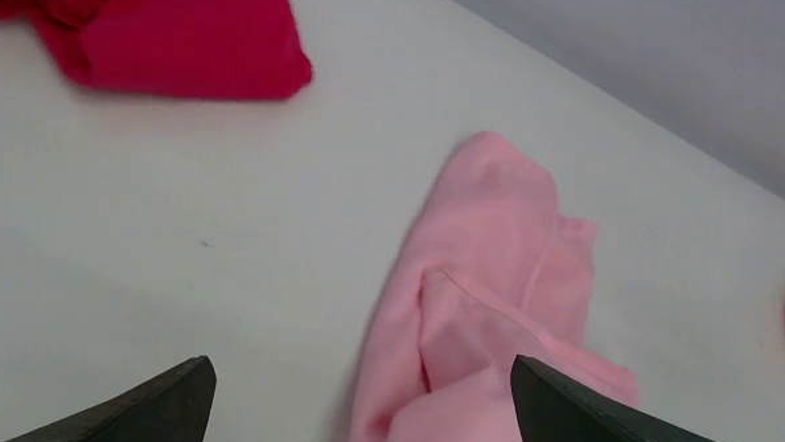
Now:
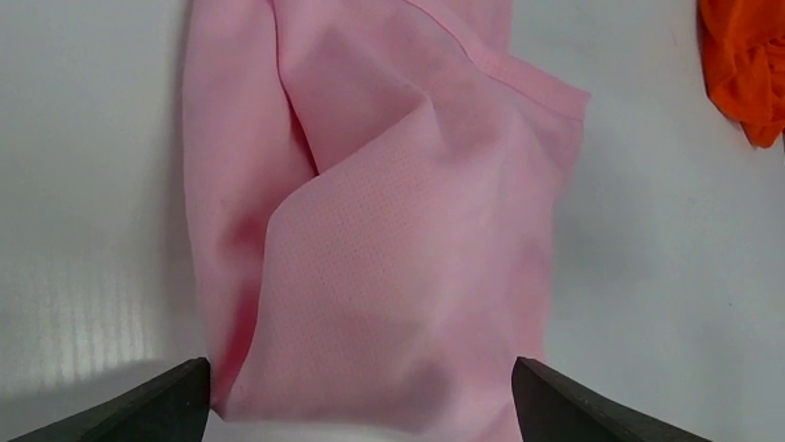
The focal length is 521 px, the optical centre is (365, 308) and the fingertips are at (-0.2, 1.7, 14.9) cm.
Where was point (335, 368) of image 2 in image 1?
out of view
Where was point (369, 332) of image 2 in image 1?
out of view
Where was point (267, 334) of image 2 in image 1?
out of view
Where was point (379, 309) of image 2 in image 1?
out of view
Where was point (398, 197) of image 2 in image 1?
[466, 411]
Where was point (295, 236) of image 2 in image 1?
[407, 423]
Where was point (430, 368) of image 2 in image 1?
out of view
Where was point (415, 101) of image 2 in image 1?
[487, 363]
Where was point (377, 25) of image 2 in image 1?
[477, 322]
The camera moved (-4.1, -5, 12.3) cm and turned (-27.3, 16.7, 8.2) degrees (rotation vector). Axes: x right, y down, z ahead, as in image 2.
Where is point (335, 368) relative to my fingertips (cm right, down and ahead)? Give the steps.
In image 1: out of view, so can't triangulate
Depth ≈ 14.1 cm
Right of the camera = (x − centre x) × depth / focal length = (335 − 365) × 14.1 / 521 = -0.8 cm
Down from the camera = (y − centre y) × depth / focal length = (368 − 308) × 14.1 / 521 = 1.6 cm
From the fingertips = (right, down, depth) − fingertips = (-0.8, 1.6, 14.1) − (-0.2, 1.7, 14.9) = (-0.6, -0.1, -0.8) cm
Between the fingers? yes
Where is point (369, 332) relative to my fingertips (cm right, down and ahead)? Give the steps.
In image 1: out of view, so can't triangulate
Depth ≈ 14.4 cm
Right of the camera = (x − centre x) × depth / focal length = (369 − 365) × 14.4 / 521 = 0.1 cm
Down from the camera = (y − centre y) × depth / focal length = (332 − 308) × 14.4 / 521 = 0.7 cm
From the fingertips = (right, down, depth) − fingertips = (0.1, 0.7, 14.4) − (-0.2, 1.7, 14.9) = (0.3, -1.0, -0.5) cm
Between the fingers? maybe
